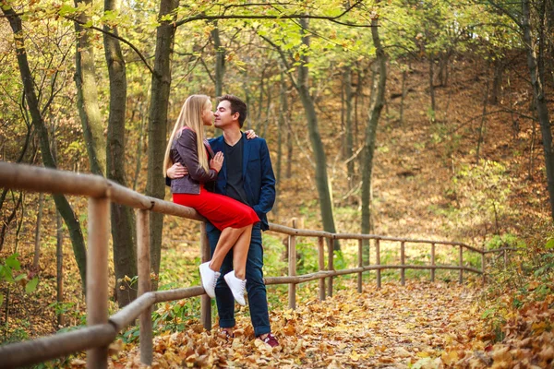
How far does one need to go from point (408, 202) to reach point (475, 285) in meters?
10.2

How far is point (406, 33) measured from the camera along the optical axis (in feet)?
54.5

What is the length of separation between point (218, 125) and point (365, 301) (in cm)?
574

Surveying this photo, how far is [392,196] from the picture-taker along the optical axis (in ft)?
82.8

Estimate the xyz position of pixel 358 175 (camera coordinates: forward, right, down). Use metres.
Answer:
(26.66, 3.64, -0.39)

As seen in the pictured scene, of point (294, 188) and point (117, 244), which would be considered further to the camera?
point (294, 188)

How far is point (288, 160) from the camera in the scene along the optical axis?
1148 inches

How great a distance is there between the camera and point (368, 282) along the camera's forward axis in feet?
49.3

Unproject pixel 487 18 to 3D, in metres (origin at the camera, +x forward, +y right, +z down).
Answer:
(16.08, 5.64, -4.45)

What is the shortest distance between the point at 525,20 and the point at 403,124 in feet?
53.8

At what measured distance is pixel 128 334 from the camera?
5047 millimetres

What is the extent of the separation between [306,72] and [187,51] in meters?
4.44

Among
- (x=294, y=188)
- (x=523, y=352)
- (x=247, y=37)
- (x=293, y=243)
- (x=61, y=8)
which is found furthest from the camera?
(x=294, y=188)

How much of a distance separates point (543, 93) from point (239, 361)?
37.2ft

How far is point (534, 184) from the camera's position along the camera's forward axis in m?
23.1

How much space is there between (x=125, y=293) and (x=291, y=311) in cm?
243

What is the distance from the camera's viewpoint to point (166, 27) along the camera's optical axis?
25.8ft

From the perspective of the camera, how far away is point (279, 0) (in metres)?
8.18

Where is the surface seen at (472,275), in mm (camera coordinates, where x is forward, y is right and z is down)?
(17641, 5755, 2680)

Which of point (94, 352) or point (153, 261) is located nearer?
point (94, 352)

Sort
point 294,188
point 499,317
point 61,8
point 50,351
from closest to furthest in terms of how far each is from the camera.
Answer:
point 50,351 → point 499,317 → point 61,8 → point 294,188

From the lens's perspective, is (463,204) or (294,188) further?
(294,188)

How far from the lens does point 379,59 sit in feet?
52.1
